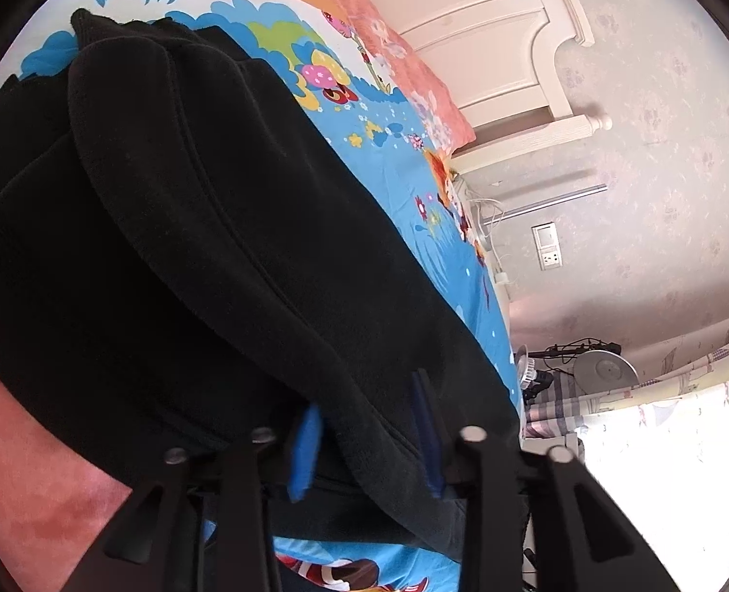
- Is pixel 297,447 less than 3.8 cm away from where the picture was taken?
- nope
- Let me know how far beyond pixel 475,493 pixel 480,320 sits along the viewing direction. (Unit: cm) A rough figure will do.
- ~40 cm
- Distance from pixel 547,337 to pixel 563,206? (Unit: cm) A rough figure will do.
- ~56 cm
